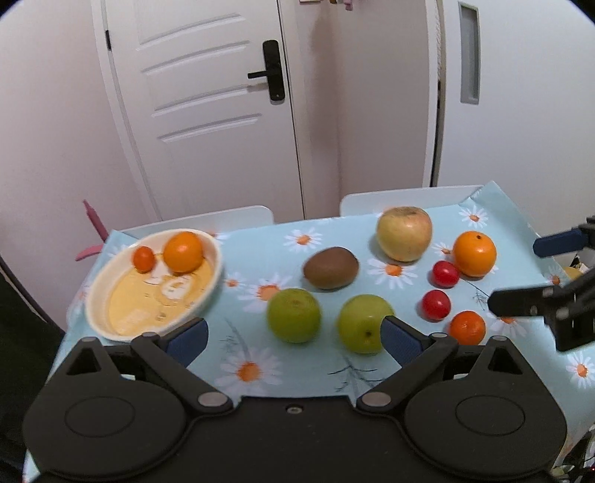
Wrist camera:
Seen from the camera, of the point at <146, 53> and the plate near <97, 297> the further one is the point at <146, 53>.
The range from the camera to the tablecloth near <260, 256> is 366 millimeters.
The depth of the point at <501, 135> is 397 millimeters.
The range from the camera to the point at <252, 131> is 1110 millimeters.
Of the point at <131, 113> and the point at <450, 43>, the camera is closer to the point at <450, 43>.
